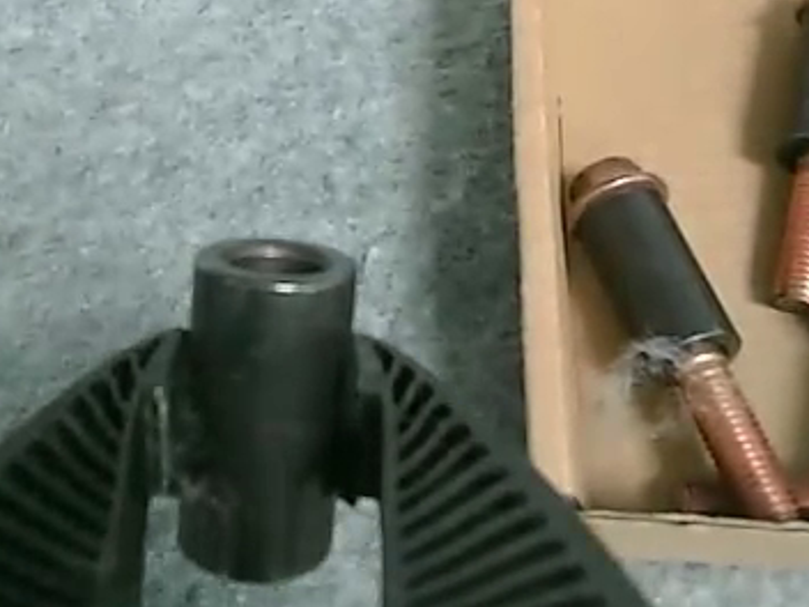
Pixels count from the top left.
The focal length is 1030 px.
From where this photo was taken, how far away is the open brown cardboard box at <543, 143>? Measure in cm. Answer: 18.3cm
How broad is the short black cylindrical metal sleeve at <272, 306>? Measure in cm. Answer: 2.3cm
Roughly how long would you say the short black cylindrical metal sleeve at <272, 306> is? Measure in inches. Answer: 1.6in
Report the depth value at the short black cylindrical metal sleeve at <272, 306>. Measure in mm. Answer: 118mm
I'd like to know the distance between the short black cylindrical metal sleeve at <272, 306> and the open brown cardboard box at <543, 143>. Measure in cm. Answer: 8.2cm
